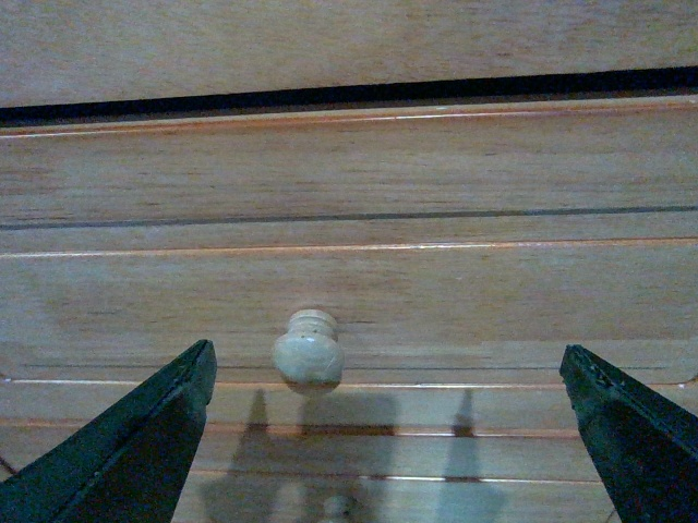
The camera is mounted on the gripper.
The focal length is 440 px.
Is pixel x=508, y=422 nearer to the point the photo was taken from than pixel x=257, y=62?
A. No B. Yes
A
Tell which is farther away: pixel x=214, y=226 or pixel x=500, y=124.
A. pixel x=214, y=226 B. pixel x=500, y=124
A
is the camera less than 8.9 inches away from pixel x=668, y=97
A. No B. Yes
B
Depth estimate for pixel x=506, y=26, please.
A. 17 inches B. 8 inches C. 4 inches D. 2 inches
C
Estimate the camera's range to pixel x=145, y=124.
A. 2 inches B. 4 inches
B
